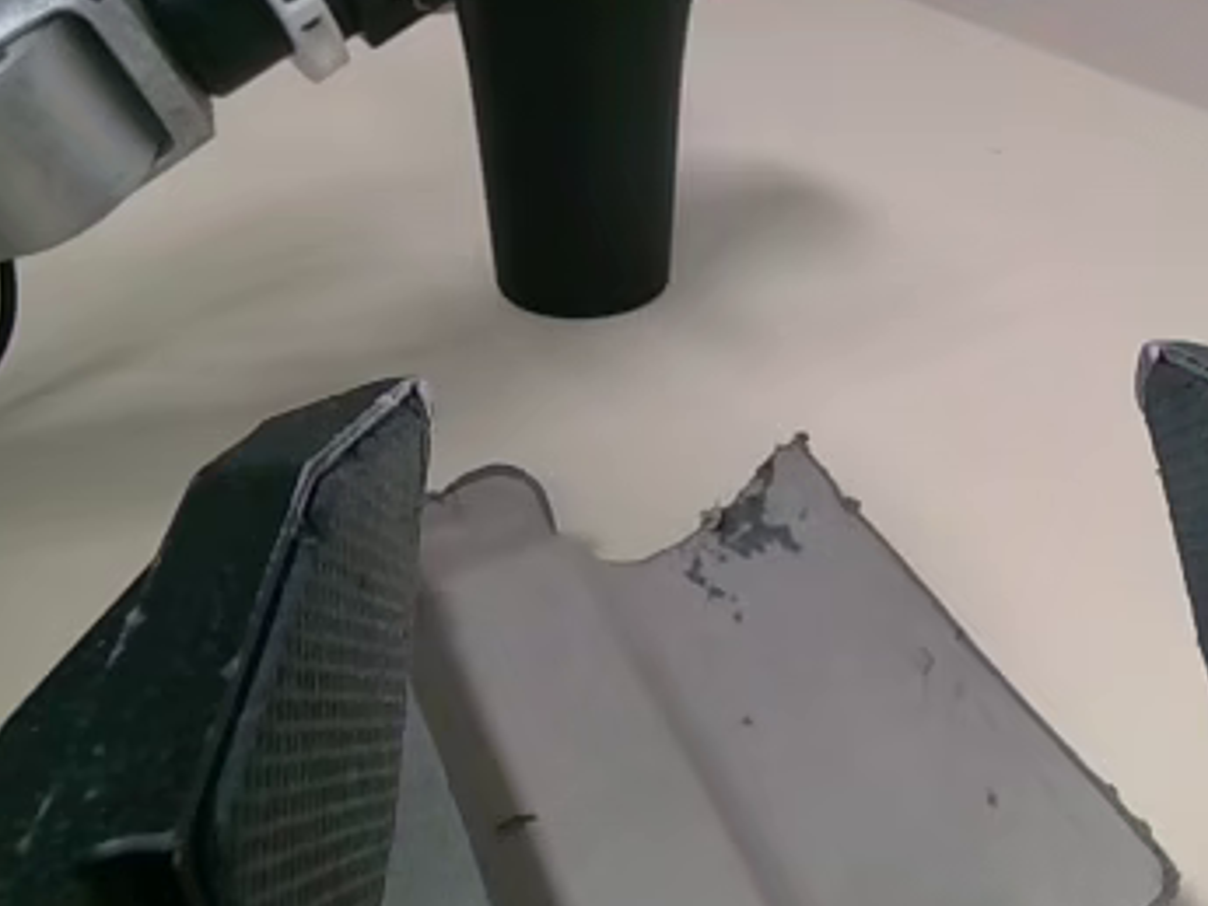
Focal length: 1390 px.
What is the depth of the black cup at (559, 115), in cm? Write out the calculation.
Actual span ≈ 6.4 cm
Edge pixels: (475, 107), (677, 127)
Span in the image = √((677 − 475)² + (127 − 107)²) = 203 px
Distance = focal length × actual span / span in the image = 1390 × 6.4 / 203 = 43.8 cm
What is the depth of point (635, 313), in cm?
45.7
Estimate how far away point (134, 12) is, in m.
0.303
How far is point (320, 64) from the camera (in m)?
0.324
